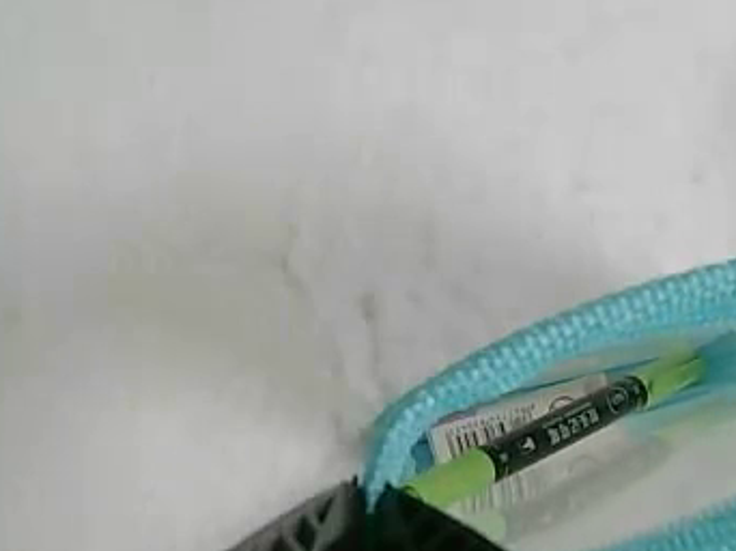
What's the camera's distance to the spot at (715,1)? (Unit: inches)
13.1
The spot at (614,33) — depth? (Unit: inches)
13.0
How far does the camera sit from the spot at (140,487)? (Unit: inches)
11.6
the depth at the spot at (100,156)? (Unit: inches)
12.9
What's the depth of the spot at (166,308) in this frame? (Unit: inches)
12.2
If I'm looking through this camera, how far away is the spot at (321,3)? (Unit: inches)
13.4
